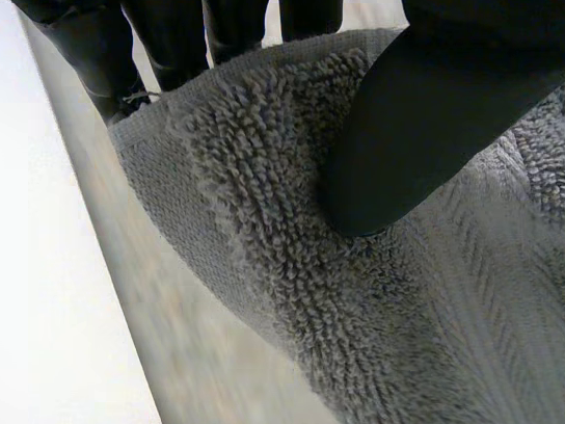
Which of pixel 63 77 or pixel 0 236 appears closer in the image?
pixel 0 236

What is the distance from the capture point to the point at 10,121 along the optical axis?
64.5 centimetres

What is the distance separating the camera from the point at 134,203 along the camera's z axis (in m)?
0.705

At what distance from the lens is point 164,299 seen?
687 millimetres

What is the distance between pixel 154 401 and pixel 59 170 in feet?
1.358

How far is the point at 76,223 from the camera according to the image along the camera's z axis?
0.673m

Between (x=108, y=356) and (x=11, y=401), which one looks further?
(x=108, y=356)

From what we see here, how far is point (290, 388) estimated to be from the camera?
0.658 metres

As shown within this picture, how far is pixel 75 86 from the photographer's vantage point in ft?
2.407

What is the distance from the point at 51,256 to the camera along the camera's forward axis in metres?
0.607

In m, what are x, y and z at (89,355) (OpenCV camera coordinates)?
(-0.280, 0.210, 0.592)

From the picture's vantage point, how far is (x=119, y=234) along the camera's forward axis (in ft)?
2.307

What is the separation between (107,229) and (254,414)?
39.8cm

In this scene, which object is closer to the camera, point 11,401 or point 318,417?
point 11,401

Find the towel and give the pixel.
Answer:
[429, 334]

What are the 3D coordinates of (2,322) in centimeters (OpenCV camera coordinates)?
(-36.3, 14.4, 53.2)

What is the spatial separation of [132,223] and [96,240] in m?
0.066

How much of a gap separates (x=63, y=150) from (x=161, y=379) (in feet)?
1.403
